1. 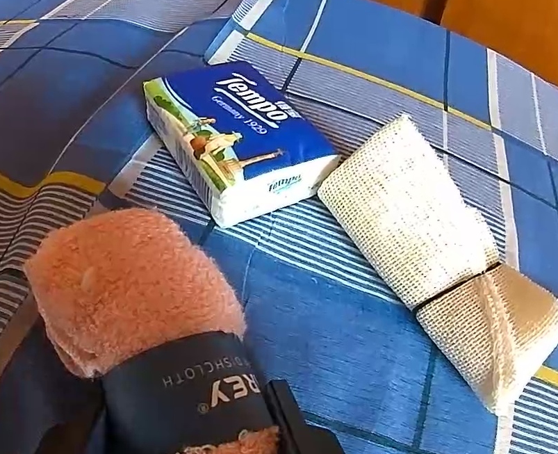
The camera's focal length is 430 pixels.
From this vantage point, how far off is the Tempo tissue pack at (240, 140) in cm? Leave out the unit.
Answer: 15.3
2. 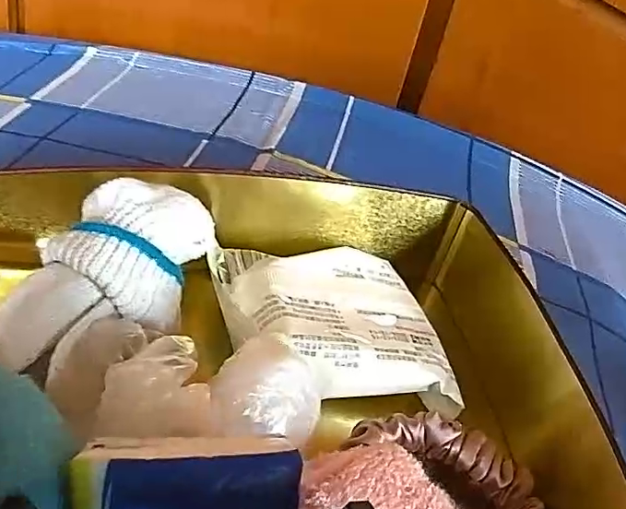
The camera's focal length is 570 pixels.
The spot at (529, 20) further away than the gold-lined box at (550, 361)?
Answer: yes
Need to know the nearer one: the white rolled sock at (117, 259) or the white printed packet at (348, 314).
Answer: white rolled sock
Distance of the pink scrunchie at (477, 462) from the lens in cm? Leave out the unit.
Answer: 18.7
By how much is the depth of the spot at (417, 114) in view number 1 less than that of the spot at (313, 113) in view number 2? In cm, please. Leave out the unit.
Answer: 17.0
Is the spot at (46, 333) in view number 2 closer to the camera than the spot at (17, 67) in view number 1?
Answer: yes
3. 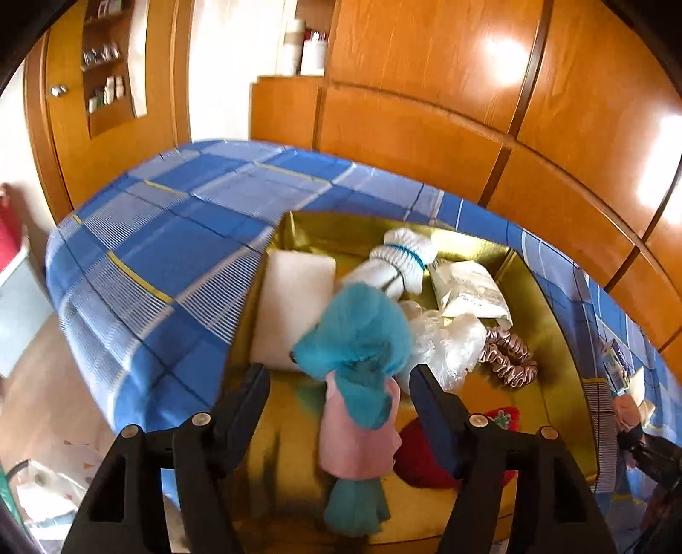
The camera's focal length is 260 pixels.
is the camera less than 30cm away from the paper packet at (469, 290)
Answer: yes
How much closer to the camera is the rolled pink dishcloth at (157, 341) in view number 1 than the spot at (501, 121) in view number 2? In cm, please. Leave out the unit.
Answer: 36.0
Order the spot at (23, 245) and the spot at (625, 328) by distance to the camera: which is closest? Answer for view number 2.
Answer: spot at (23, 245)
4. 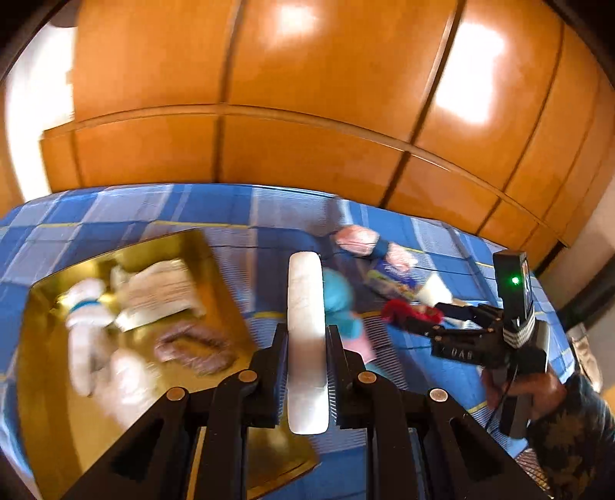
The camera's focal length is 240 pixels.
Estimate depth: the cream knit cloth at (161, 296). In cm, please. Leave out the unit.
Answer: 21.2
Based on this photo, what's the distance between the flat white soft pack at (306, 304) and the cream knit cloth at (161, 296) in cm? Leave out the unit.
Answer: 17.3
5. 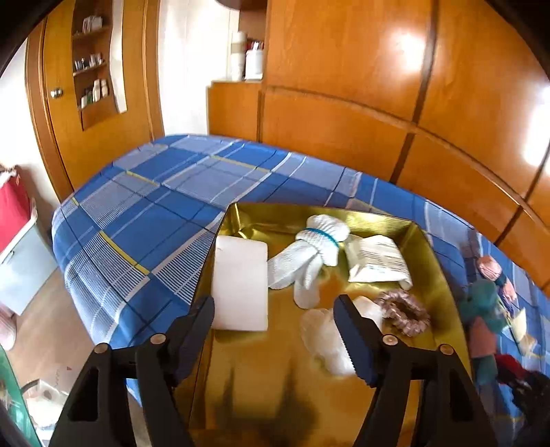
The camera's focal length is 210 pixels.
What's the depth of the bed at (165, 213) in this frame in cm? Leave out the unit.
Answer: 31.7
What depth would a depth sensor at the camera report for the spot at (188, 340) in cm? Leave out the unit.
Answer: 7.8
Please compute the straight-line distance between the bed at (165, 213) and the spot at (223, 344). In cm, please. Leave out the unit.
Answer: 23.5
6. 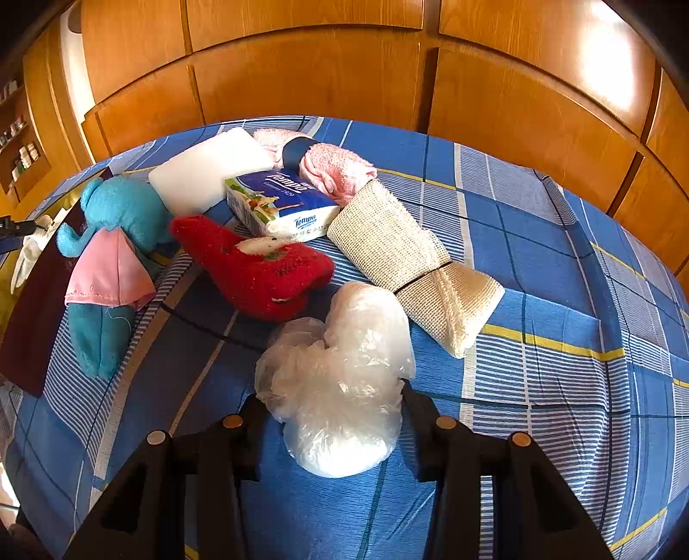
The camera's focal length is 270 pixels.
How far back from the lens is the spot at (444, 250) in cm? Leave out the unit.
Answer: 14.3
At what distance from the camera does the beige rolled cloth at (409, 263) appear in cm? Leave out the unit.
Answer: 13.8
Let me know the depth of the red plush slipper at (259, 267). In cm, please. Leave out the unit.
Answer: 11.2
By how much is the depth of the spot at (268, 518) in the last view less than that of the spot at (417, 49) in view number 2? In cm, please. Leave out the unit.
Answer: 35.8
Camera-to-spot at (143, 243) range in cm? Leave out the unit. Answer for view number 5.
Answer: 26.7
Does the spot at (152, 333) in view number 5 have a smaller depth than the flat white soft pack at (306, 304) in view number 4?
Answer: no
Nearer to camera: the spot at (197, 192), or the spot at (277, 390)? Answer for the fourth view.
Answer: spot at (277, 390)
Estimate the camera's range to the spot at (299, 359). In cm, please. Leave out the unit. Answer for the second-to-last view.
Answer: 18.2
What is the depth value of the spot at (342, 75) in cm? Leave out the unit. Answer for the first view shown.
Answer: 24.5
